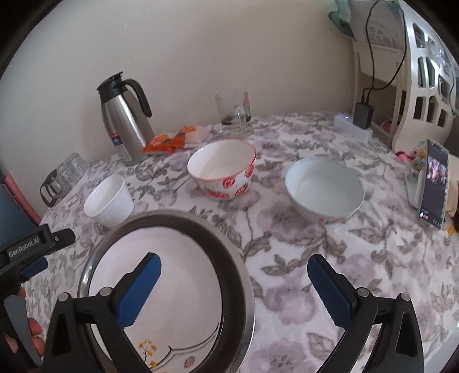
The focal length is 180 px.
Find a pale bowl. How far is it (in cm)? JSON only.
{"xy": [324, 189], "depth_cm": 24.7}
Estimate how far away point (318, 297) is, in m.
0.165
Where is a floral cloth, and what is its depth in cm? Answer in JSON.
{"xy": [292, 251], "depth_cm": 21.3}
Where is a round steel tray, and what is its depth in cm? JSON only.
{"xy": [201, 227], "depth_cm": 18.8}
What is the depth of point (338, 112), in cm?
49.3
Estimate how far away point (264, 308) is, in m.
0.172
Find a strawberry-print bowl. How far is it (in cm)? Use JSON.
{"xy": [224, 169], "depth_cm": 33.8}
